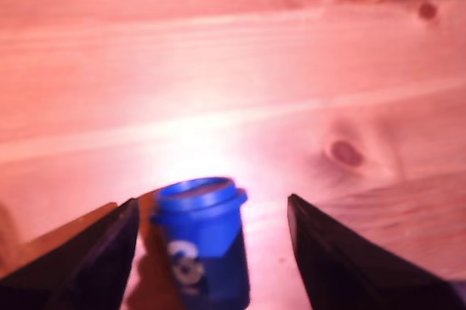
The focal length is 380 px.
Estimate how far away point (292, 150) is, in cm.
17.5
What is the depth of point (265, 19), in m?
0.188
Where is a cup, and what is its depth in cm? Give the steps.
Pixel: (198, 215)
Opposite edges: (167, 250), (244, 248)
Size in the image = √((244 - 167)² + (250 - 248)²) = 77 px
Actual size ≈ 2.6 cm
Depth = focal length · actual size / size in the image = 380 · 2.6 / 77 = 12.8 cm
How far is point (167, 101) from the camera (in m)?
0.166
